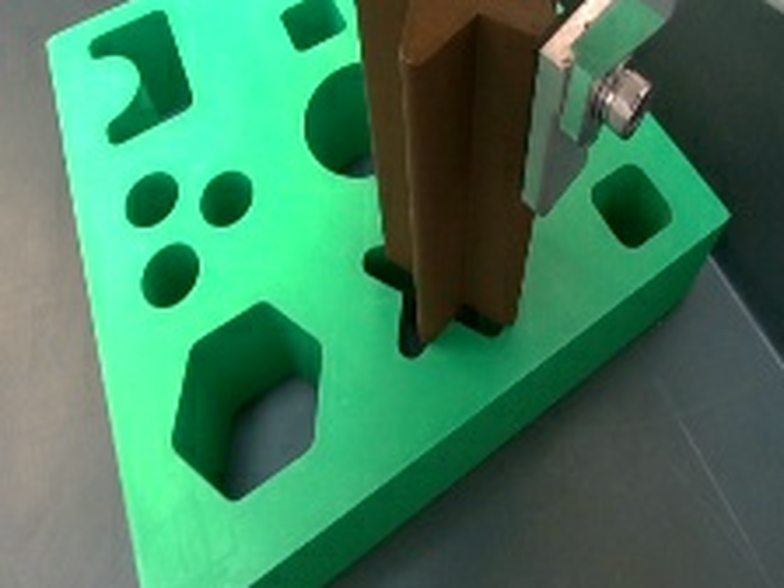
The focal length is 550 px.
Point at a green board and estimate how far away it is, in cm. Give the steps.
Location: (215, 134)
Edges: (111, 12), (471, 468)
Size in pixels = sqrt((471 - 111)^2 + (468 - 12)^2) = 581 px
Real size ≈ 24.1 cm
Distance from the camera = focal length * real size / size in pixels = 550 * 24.1 / 581 = 22.8 cm
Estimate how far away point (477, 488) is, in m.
0.218
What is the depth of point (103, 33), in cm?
26.8
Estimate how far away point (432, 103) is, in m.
0.118
